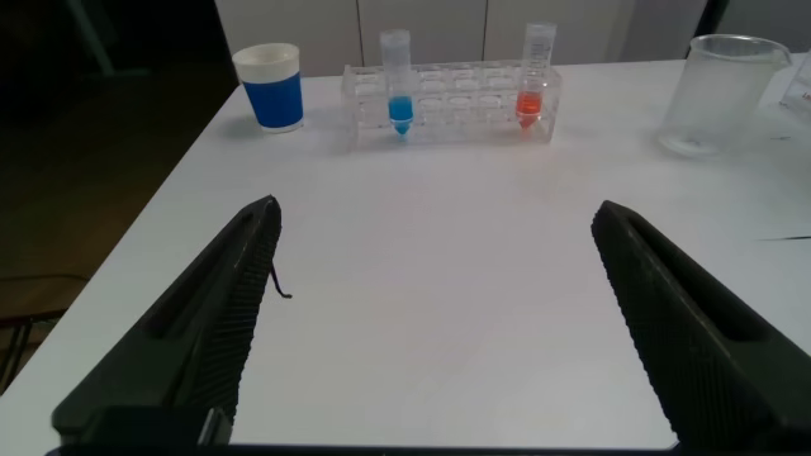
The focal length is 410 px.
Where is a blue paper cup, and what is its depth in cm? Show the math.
Location: (266, 62)
Edge pixels: (264, 45), (271, 132)
Apparent size = √((271 - 264)² + (132 - 45)²) = 87 px
Physical size ≈ 10.6 cm
Distance from the camera = focal length · physical size / apparent size = 410 · 10.6 / 87 = 50.0 cm
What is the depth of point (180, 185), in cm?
44.2
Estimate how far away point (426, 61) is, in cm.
133.9
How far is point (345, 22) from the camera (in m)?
1.241
